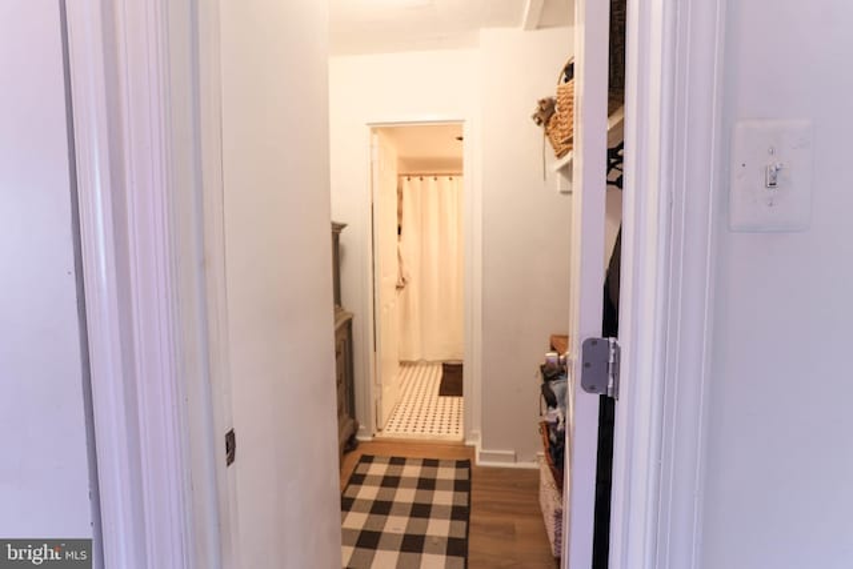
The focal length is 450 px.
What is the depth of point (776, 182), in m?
0.56
